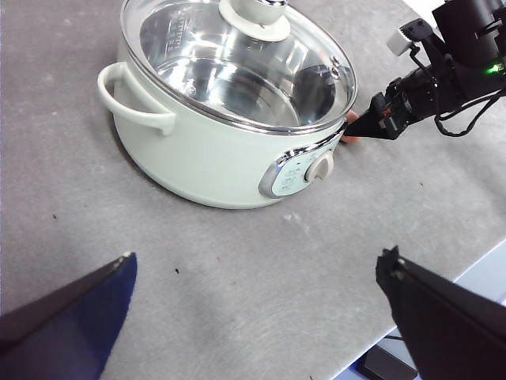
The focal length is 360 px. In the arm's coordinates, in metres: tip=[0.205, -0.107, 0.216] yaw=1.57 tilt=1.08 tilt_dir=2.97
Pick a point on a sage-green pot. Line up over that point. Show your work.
Sage-green pot: at (198, 158)
Where the gripper would land: below the image
Error right in the image ≈ -0.018 m
Error up in the image ≈ 0.160 m
Image right, in the arm's axes = (cos(yaw), sin(yaw)) = (cos(1.57), sin(1.57)) = (0.001, 1.000)
Image up, in the arm's axes = (-sin(yaw), cos(yaw)) = (-1.000, 0.001)
Move = error right * image right + error up * image up = -0.018 * (0.001, 1.000) + 0.160 * (-1.000, 0.001) = (-0.160, -0.018) m
Target = tip + move = (0.205, -0.107) + (-0.160, -0.018) = (0.045, -0.125) m
Distance to move = sqrt((-0.160)^2 + (-0.018)^2) = 0.161 m
Lined up before the move (within 0.02 m)? 0.161 >= 0.02, so no
